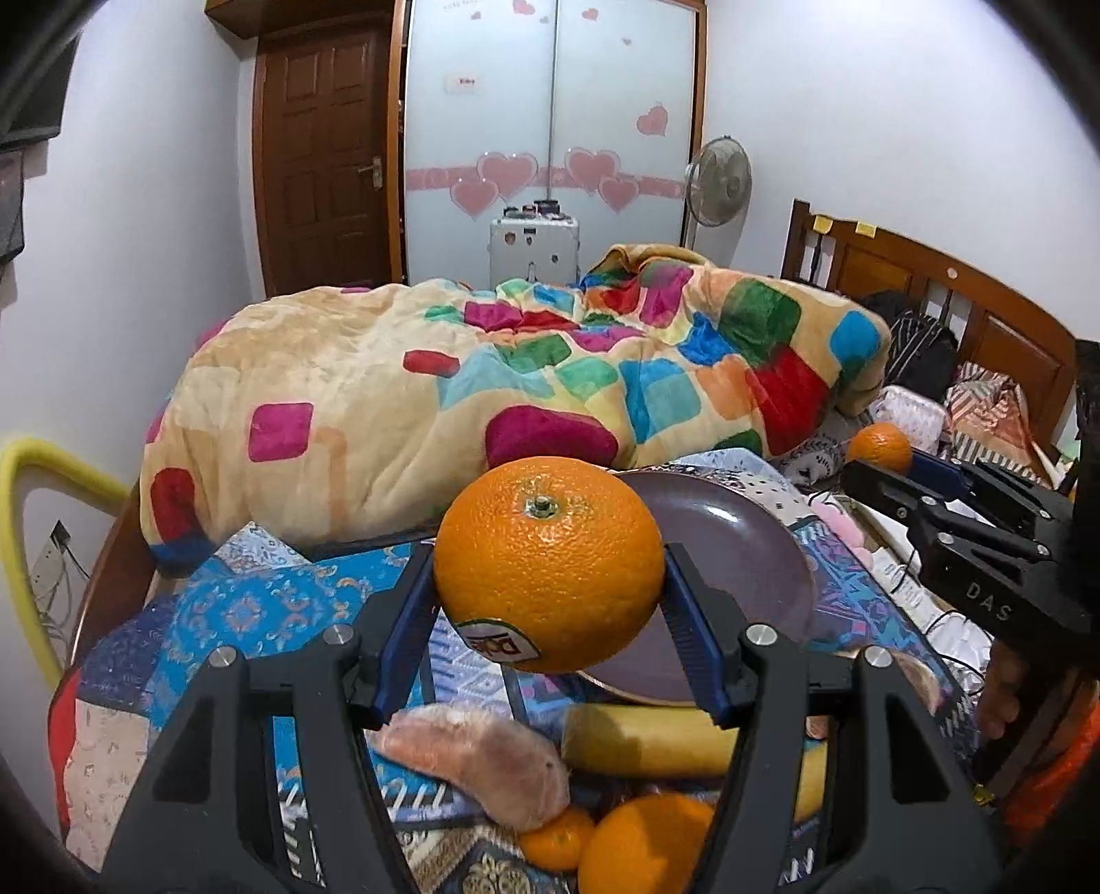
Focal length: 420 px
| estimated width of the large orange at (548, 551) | 5.6cm |
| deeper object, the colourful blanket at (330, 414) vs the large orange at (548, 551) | the colourful blanket |
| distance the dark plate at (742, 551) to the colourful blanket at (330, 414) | 46.3cm |
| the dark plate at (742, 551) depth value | 27.6cm |
